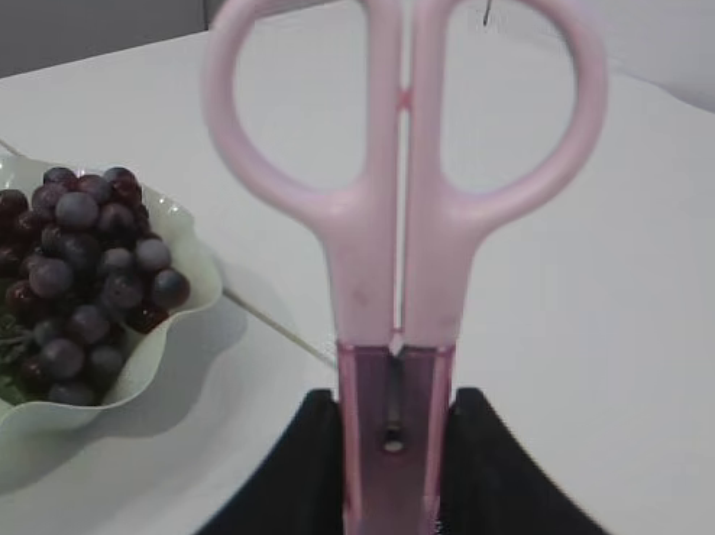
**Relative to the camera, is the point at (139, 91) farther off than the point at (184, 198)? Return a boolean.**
True

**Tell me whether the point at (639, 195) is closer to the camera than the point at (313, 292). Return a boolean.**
False

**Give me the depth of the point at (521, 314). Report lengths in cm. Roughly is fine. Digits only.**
44

